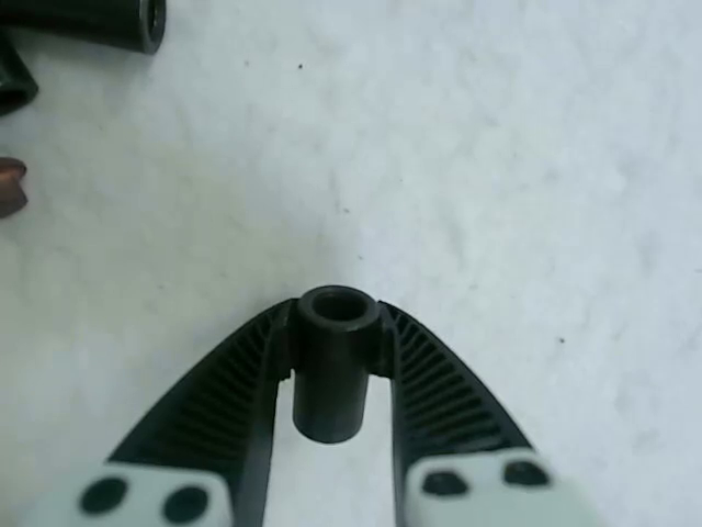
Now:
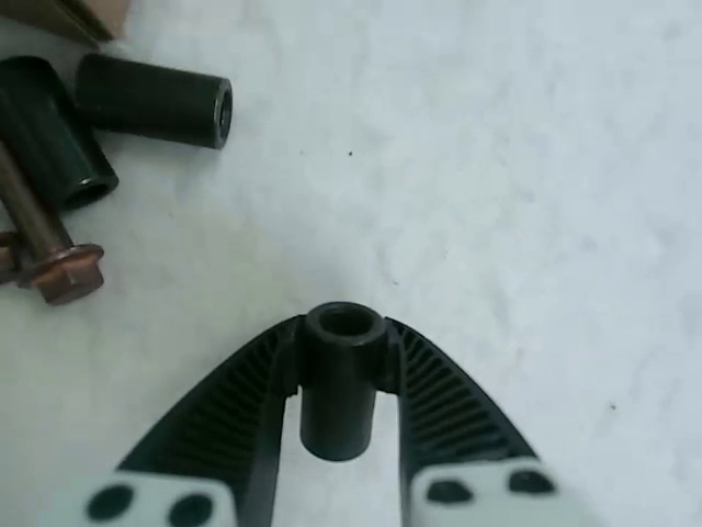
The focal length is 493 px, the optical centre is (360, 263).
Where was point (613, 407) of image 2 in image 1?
[562, 341]
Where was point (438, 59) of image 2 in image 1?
out of view
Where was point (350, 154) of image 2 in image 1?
[300, 67]
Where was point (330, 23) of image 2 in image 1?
out of view
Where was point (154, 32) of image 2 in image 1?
out of view
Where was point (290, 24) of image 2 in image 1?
out of view
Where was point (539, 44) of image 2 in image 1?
out of view
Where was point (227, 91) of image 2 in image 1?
out of view
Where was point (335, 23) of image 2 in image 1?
out of view
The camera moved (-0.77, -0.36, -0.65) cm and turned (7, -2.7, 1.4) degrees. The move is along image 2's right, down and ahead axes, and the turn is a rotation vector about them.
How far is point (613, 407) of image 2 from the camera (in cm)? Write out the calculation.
Same point in image 1: (562, 341)
Lens distortion: small
With the camera's turn undone = (562, 341) rotated by (-7, 2.7, -1.4) degrees = (598, 401)
Shift in x = 598 - 613 = -15 px
Pixels from centre = 598 - 360 = 238 px
Depth = (focal length × move right - pixels from centre × move ahead) / shift = (493 × (-0.77) - 238 × (-0.65)) / (-15) = (-379.61 - (-154.7)) / (-15) = -224.91 / (-15) = 15.0 cm
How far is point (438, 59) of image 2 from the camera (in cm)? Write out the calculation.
Same point in image 1: out of view, so can't triangulate
Depth by eye ≈ 14.6 cm
